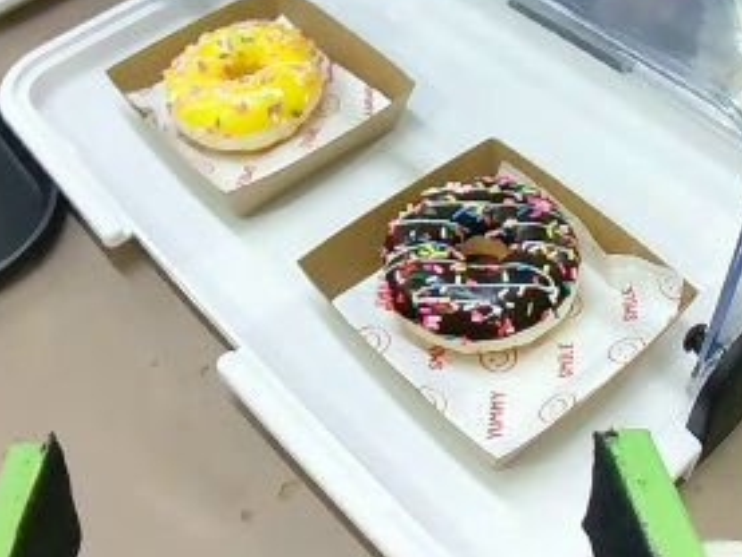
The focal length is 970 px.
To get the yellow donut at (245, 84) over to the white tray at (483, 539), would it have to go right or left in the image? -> right
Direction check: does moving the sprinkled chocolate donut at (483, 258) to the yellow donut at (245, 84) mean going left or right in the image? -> left
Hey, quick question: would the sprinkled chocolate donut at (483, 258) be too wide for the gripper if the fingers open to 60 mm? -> Yes
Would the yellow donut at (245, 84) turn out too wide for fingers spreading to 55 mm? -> Yes
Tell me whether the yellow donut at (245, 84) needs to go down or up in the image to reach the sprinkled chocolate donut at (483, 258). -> down
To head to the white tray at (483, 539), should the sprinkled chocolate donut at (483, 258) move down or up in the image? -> down
